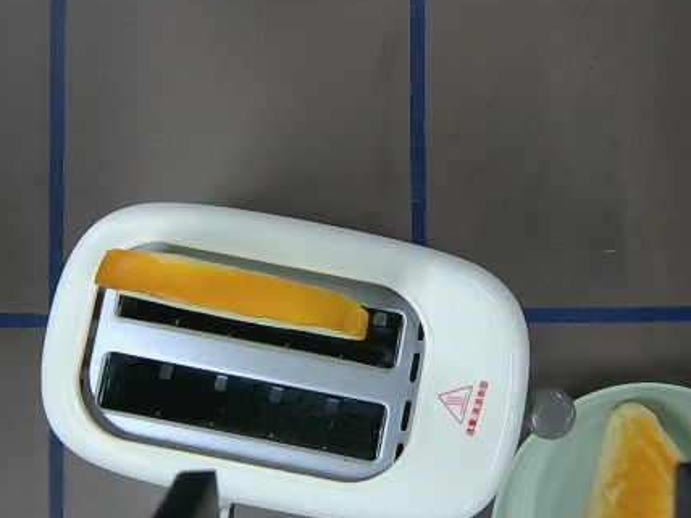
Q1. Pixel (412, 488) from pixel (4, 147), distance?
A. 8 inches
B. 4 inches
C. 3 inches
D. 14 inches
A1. D.

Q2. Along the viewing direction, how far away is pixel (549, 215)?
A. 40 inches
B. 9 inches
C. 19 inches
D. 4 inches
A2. C.

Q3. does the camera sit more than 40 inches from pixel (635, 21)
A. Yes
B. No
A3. B.

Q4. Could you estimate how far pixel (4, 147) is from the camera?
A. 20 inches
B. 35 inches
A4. A.

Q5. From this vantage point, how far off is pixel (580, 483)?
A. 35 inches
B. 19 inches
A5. B.

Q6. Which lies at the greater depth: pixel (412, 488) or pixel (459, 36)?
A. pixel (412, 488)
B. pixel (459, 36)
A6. B.

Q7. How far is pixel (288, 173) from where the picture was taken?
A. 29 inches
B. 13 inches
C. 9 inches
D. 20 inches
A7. D.

